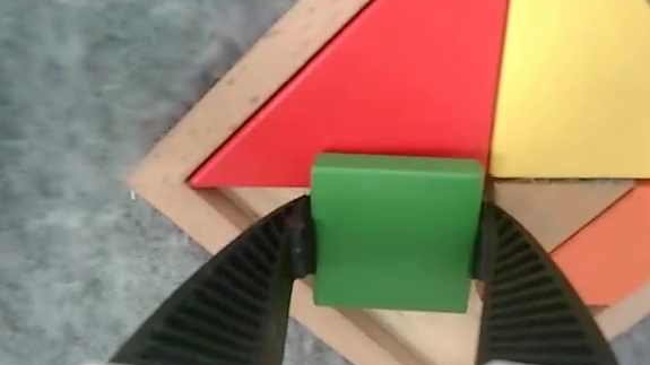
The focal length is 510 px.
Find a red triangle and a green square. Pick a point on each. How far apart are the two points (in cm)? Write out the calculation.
Red triangle: at (403, 84), depth ≈ 11.8 cm
Green square: at (396, 217), depth ≈ 11.4 cm
Gap across the image ≈ 3.0 cm
Depth gap = 11.8 − 11.4 = 0.4 cm
Straight-line distance = √(gap across the image² + depth gap²) = √(3.0² + 0.4²) = 3.0 cm
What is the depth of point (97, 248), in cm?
13.7
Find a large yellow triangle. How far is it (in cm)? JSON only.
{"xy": [601, 96], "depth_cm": 12.1}
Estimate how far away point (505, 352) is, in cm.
8.2
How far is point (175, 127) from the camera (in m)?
0.12
